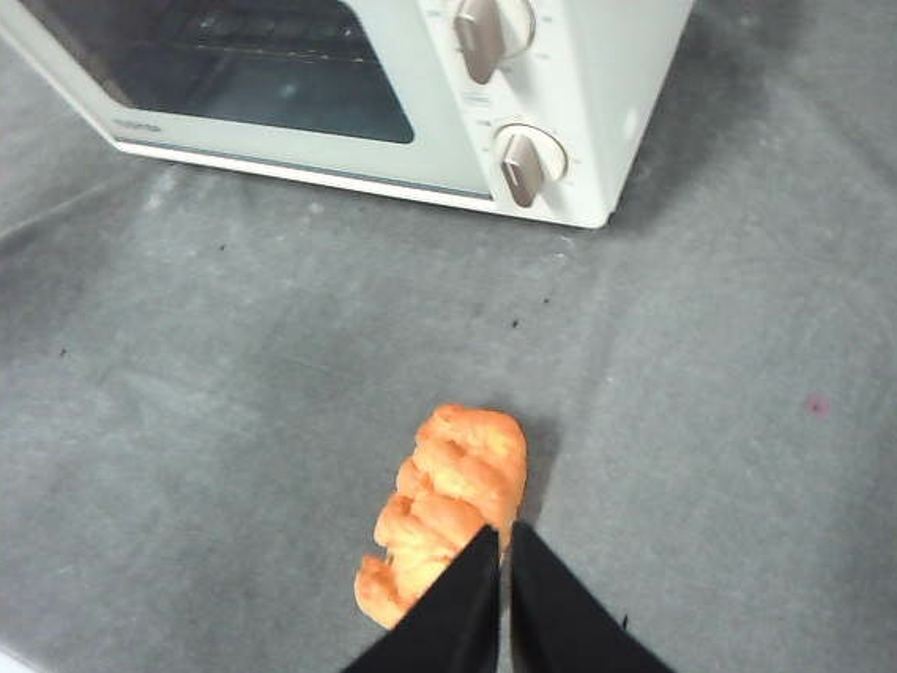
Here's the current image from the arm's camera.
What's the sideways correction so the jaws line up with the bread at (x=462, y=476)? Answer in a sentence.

The off-center distance of the bread at (x=462, y=476) from the gripper centerline is 18 millimeters to the left.

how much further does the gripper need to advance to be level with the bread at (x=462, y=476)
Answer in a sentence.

The bread at (x=462, y=476) lies ahead of the gripper tips, along the gripper axis, by 178 millimeters.

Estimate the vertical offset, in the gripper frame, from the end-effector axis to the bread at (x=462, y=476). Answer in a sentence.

The up/down offset of the bread at (x=462, y=476) from the tool axis, in gripper coordinates, is 86 millimeters down.

